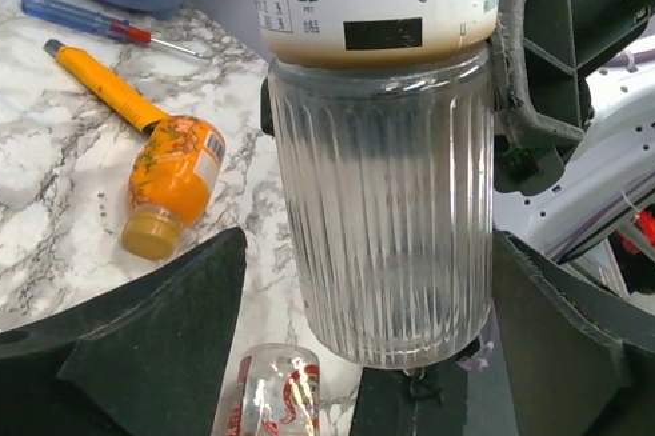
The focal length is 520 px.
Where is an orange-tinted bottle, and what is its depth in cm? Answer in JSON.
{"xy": [176, 168], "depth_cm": 41.4}
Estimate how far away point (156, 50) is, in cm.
59.8
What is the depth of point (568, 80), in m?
0.173
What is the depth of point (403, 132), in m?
0.100
